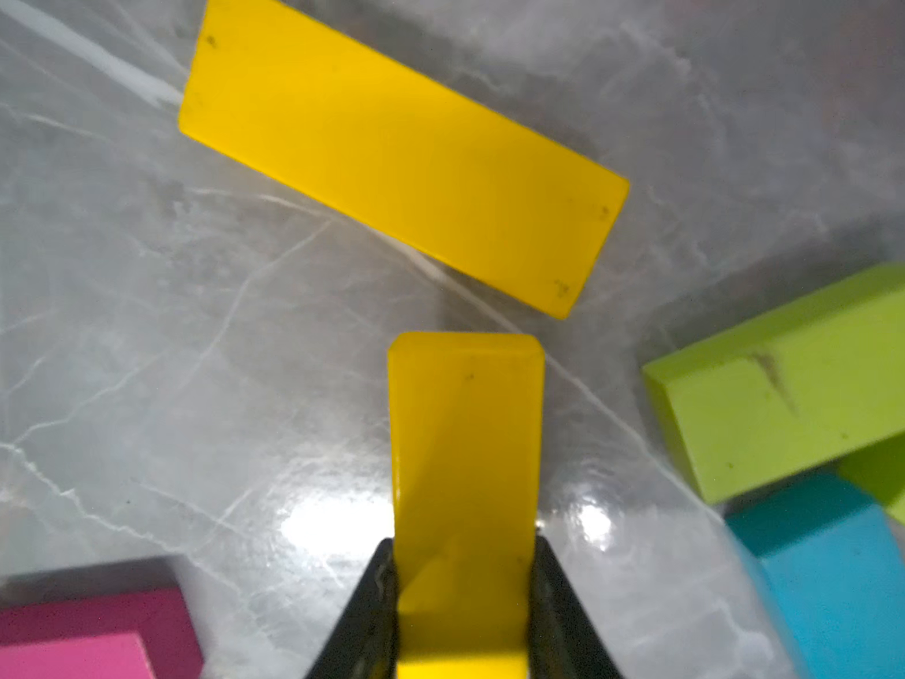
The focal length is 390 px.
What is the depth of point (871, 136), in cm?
8.8
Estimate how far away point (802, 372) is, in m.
0.09
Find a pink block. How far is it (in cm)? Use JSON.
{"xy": [119, 644], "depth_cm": 10.6}
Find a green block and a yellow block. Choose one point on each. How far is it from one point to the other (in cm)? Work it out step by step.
Green block: pixel (851, 364), depth ~ 8.4 cm
Yellow block: pixel (297, 99), depth ~ 8.1 cm
Gap across the image ~ 13.0 cm
Depth gap = 8.4 - 8.1 = 0.3 cm
Straight-line distance = sqrt(gap across the image**2 + depth gap**2) = sqrt(13.0**2 + 0.3**2) = 13.0 cm
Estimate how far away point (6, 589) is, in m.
0.12
